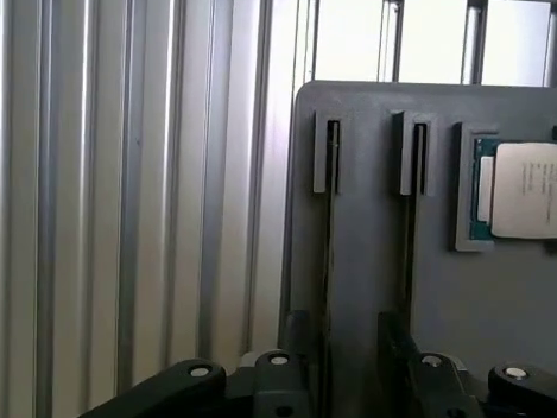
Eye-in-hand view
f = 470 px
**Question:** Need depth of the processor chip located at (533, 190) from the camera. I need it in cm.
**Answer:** approximately 19.5 centimeters

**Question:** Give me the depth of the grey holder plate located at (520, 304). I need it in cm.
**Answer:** approximately 21.5 centimeters

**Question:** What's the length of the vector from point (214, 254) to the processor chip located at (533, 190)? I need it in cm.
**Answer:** approximately 14.9 centimeters

